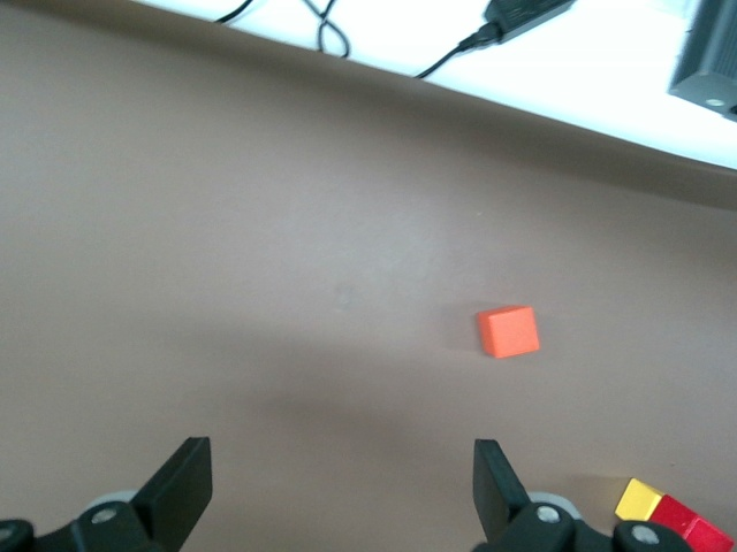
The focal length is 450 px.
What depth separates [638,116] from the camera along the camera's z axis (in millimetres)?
558

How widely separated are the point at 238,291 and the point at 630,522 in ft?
1.591

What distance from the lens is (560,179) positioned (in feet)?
1.816

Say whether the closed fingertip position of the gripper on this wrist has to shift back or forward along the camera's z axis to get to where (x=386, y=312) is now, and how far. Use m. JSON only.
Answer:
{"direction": "forward", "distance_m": 0.376}

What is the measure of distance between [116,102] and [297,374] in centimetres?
38.8

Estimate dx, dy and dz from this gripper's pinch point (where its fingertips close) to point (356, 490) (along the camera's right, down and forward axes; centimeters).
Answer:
(-0.9, 19.1, 37.1)

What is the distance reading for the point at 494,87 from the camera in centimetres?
55.0

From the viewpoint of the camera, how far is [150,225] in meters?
0.527

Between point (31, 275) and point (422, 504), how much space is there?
53.8 cm

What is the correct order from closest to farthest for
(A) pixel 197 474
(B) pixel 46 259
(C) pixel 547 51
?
(A) pixel 197 474 → (B) pixel 46 259 → (C) pixel 547 51

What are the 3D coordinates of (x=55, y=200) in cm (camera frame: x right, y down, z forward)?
(-37.2, -9.5, 52.1)

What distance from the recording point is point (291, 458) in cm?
53.2

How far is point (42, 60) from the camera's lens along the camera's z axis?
0.521m

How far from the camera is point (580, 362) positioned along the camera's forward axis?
0.552m

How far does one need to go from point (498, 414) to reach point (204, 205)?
436mm

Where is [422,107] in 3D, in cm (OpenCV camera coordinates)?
(6.1, -21.3, 54.5)

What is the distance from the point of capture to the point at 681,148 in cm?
56.1

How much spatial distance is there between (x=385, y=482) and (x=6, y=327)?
0.482m

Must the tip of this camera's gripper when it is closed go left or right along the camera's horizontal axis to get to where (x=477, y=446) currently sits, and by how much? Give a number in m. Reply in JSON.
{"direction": "right", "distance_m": 0.045}

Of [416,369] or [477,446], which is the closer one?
[477,446]

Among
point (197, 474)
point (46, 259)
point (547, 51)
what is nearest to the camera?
point (197, 474)

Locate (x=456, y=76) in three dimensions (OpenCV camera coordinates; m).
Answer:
(0.104, -0.253, 0.548)

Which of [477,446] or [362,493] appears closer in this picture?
[477,446]

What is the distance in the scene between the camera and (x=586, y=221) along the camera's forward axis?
554 millimetres

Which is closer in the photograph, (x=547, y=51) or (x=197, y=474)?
(x=197, y=474)

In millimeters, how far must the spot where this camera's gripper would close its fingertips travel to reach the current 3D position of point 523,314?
382

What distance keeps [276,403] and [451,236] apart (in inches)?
11.48
